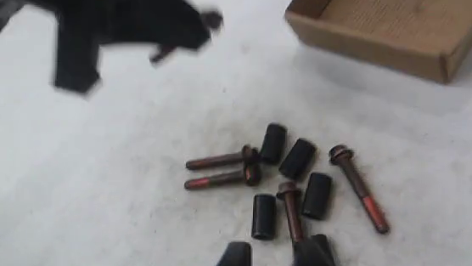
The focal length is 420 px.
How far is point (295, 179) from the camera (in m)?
0.339
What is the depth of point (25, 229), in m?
0.443
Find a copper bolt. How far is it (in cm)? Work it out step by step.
Position in the image: (342, 155)
Edge pixels: (335, 147), (389, 227)
Apparent span = √((389 - 335)² + (227 - 147)²) = 97 px
Physical span ≈ 7.3 cm
Distance from the camera = focal length × physical span / apparent span = 420 × 7.3 / 97 = 31.6 cm
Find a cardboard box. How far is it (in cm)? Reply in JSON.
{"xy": [412, 21], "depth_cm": 37.4}
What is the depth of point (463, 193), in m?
0.289
